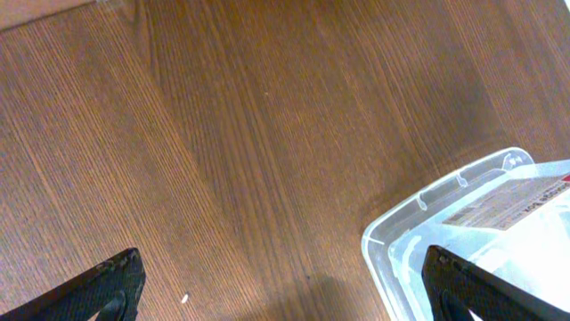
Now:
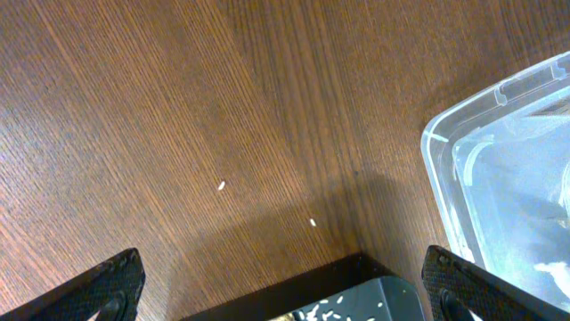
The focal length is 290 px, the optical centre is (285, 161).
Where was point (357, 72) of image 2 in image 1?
[302, 190]
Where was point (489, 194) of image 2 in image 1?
hidden
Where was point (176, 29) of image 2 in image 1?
[149, 164]
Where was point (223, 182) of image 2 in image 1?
[186, 295]
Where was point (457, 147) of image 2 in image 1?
[392, 248]
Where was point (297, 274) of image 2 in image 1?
out of view
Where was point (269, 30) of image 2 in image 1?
[227, 161]
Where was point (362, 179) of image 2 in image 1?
[314, 283]
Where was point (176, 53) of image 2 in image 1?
[148, 183]
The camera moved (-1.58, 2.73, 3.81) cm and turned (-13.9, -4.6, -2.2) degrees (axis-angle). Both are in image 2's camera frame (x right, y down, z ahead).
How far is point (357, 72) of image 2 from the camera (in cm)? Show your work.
Match in image 1: (302, 190)
Lens distortion: small
Without the rotation = (302, 190) rotated by (13.9, 4.6, 2.2) degrees = (326, 120)
Shift in y = 120 − 72 = 48 px
Pixels from centre = 120 − 161 = -41 px
Depth = (focal length × move down − pixels from centre × move ahead) ÷ shift = (290 × 2.73 − (-41) × 3.81) ÷ 48 = (791.7 − (-156.21)) ÷ 48 = 947.91 ÷ 48 = 19.7 cm
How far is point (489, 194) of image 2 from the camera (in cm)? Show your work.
Match in image 1: hidden, so can't triangulate
Depth by eye ≈ 21.8 cm
